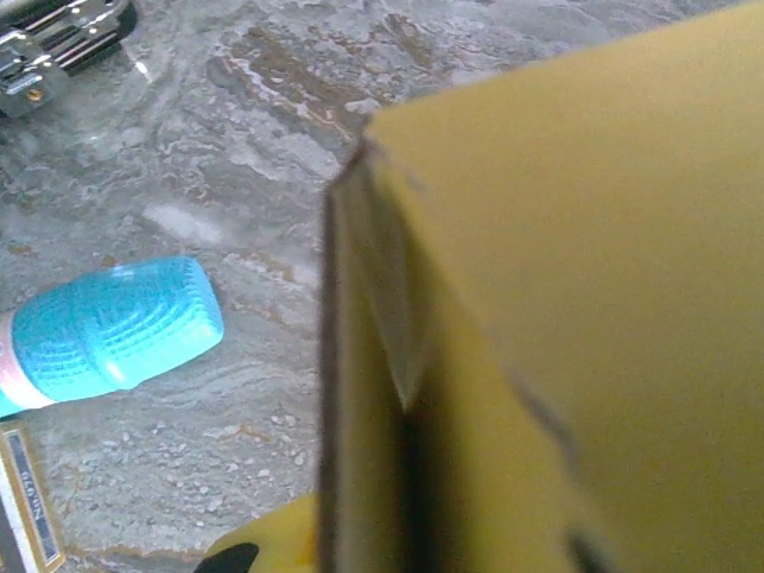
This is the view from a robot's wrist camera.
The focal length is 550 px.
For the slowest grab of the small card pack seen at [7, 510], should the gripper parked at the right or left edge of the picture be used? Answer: Right
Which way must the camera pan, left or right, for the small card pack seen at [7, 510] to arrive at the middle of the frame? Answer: Left
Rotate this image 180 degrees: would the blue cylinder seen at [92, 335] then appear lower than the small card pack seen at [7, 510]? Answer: Yes
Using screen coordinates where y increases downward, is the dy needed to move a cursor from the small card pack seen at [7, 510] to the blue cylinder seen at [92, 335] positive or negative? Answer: Negative
